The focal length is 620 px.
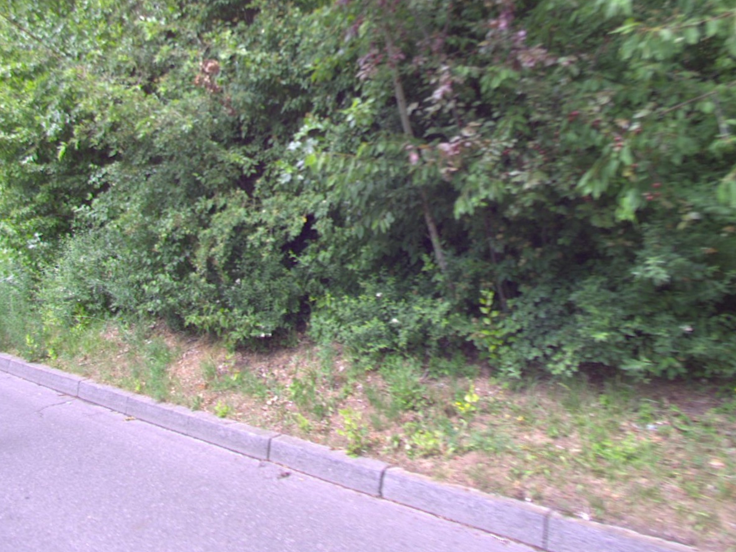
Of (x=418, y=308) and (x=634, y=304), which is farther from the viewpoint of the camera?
(x=418, y=308)

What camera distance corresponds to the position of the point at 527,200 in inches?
149

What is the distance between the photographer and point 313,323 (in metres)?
5.88

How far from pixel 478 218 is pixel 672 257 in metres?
1.34

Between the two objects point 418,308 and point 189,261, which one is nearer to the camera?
point 418,308

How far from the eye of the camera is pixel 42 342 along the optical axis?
7.47 meters

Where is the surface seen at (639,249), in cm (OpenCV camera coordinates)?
(170, -17, 398)

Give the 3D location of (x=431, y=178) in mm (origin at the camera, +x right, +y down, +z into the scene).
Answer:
(442, -670, 4377)

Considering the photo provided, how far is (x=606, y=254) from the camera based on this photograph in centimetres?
447

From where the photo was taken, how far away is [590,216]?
4.18 meters

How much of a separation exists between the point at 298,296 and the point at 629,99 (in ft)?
11.0

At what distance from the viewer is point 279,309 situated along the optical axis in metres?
5.77

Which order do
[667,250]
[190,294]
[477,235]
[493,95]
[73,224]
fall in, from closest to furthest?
[667,250]
[493,95]
[477,235]
[190,294]
[73,224]

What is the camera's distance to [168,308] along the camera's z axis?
6.37 m

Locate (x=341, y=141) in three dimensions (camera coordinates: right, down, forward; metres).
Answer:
(-0.20, -0.99, 4.64)

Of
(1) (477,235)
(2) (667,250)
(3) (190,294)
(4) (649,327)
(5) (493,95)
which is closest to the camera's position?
(2) (667,250)

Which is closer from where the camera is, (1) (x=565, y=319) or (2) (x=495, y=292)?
(1) (x=565, y=319)

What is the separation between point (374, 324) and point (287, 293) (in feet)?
3.09

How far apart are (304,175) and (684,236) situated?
3123 mm

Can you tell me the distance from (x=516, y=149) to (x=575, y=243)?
3.50ft

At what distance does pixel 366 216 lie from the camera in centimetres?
501

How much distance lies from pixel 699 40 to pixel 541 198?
1.31 m

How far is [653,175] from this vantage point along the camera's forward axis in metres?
3.22
